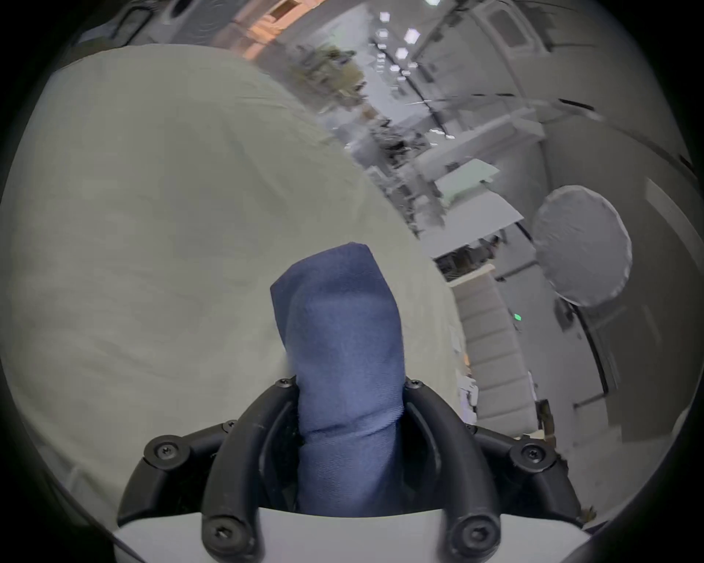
Quick sanity check: pixel (x=277, y=270) more than 0.4 m out from the camera?
Answer:
no
How far is it from pixel (x=484, y=366) over to pixel (x=521, y=381)? In metres, please.
Answer:
Around 0.260 m, point to point.
Which object has the greater depth, pixel (x=234, y=260) or pixel (x=521, y=381)?
Answer:
Farther: pixel (x=521, y=381)
Is pixel (x=483, y=365) or pixel (x=414, y=271) the nearer one?
Answer:
Pixel (x=414, y=271).
